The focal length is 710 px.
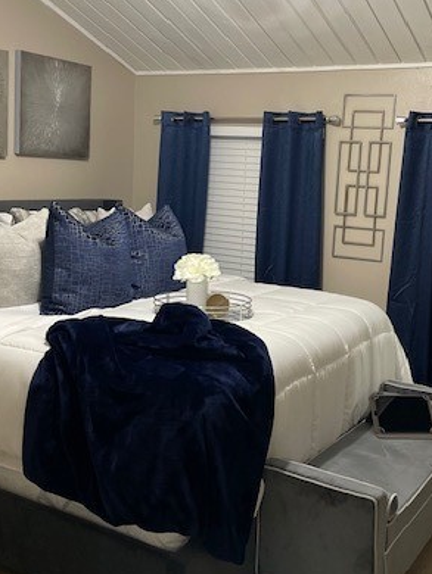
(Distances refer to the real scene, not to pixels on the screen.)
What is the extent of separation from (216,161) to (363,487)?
315cm

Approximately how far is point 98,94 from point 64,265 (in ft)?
6.61

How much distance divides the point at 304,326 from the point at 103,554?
1215mm

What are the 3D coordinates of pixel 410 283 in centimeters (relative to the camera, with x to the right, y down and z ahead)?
(115, -2, 416)

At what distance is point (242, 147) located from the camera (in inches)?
192

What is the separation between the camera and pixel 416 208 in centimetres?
411

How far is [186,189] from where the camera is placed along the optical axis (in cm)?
498

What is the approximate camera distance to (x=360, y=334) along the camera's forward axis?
128 inches

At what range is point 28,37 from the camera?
4231 millimetres

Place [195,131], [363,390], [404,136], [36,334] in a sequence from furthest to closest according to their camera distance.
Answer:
1. [195,131]
2. [404,136]
3. [363,390]
4. [36,334]

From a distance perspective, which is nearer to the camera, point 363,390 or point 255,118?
point 363,390

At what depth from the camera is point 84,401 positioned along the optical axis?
2.30 m

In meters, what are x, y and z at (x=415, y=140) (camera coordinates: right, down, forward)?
(1.16, -0.85, 4.05)

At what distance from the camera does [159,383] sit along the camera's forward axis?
226cm

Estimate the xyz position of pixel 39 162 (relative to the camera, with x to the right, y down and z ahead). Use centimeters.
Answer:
(-112, -79, 446)

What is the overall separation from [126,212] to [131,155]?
4.97 feet

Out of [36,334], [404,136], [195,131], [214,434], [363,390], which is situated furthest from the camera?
[195,131]

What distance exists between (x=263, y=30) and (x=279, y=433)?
257 cm

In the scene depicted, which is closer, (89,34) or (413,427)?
(413,427)

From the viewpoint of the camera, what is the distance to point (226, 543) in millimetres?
2189

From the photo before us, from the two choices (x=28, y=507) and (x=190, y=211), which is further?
(x=190, y=211)

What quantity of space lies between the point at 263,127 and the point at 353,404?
2141mm

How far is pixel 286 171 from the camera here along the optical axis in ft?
14.7
